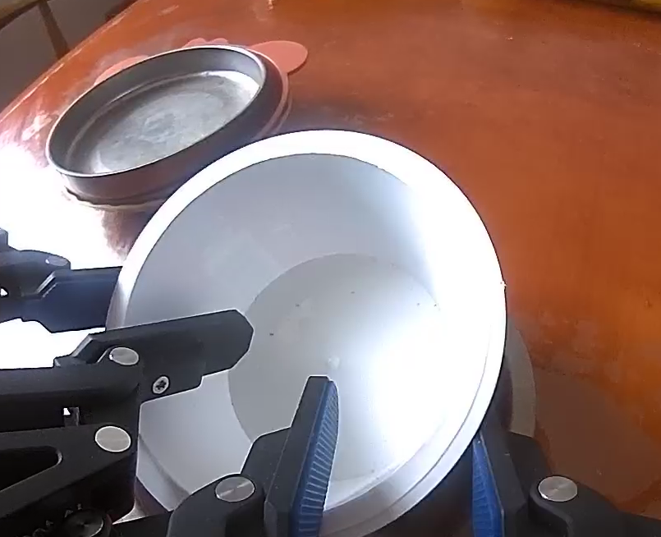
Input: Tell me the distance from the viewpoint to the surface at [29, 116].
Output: 0.389 meters
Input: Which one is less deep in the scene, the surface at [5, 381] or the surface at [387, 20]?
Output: the surface at [5, 381]
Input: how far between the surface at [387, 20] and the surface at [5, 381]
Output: 0.382 meters
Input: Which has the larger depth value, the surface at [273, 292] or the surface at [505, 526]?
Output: the surface at [273, 292]
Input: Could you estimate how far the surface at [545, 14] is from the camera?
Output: 0.360 meters
